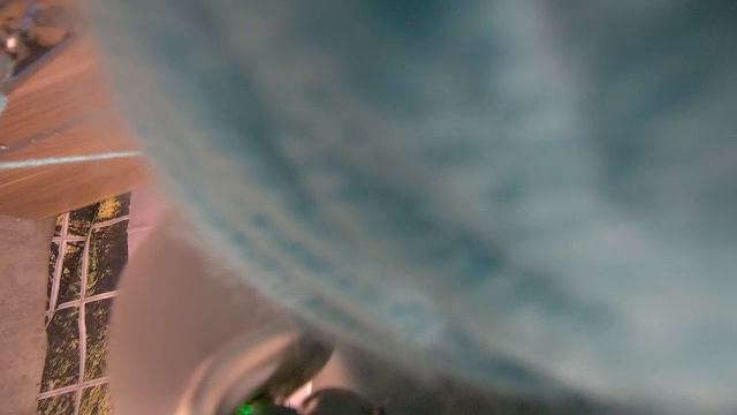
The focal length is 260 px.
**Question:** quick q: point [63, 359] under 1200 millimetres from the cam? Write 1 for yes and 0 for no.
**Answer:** 1

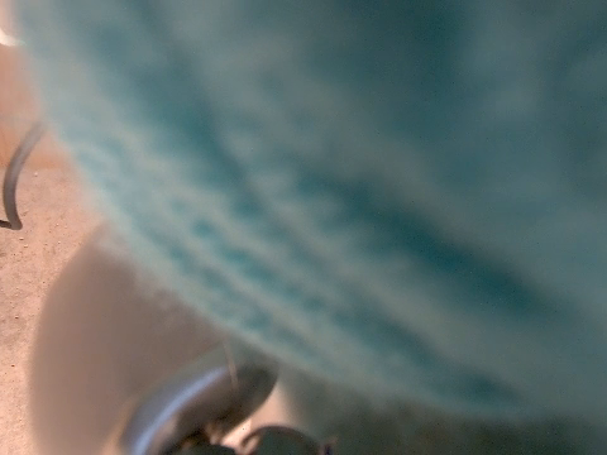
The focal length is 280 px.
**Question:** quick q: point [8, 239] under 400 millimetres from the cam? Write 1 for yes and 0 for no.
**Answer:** 0

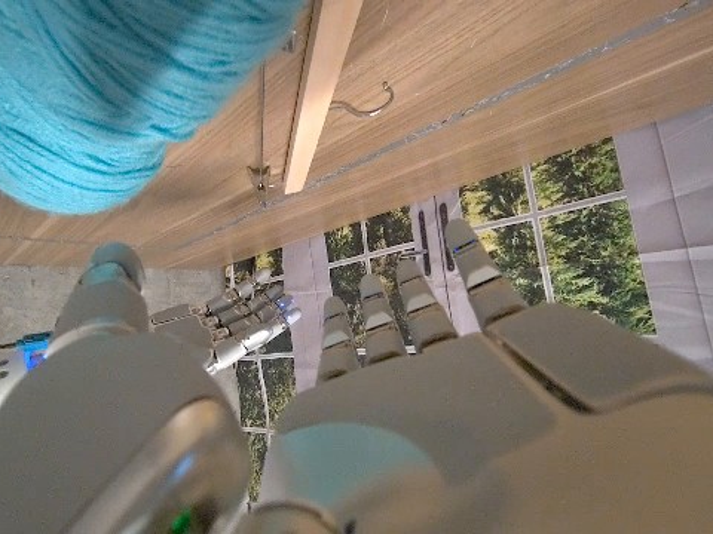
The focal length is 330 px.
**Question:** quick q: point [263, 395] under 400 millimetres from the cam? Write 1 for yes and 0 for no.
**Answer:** 0

